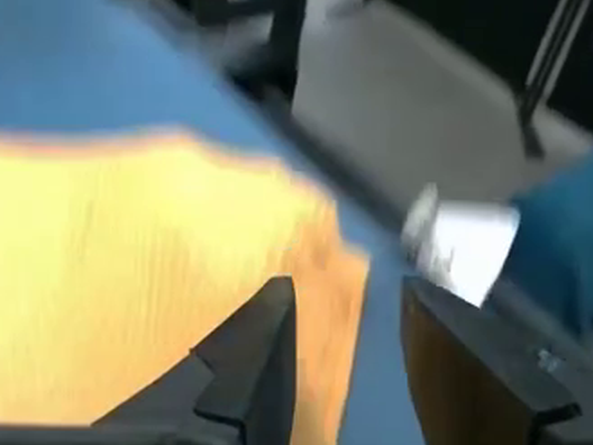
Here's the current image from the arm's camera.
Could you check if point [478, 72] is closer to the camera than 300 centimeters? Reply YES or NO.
YES.

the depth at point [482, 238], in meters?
It's about 0.167 meters away.

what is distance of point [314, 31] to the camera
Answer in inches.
Close to 82.2 inches.

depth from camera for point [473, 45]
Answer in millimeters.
I'd estimate 2056 millimeters.

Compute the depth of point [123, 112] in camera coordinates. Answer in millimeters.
195 millimeters from the camera.

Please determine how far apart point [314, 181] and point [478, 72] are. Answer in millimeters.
That's roughly 2033 millimeters.

